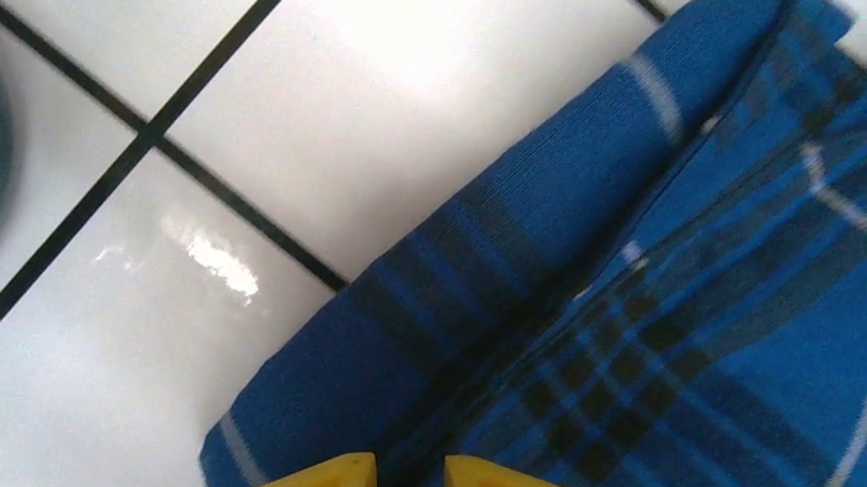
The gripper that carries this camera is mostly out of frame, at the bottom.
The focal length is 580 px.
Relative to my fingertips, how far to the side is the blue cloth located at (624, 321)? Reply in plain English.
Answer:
It comes to 1.8 inches to the right.
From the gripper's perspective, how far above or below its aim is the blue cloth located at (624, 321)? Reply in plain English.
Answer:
0.4 inches up relative to the gripper axis.
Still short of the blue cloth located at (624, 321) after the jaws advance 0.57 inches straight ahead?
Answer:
yes
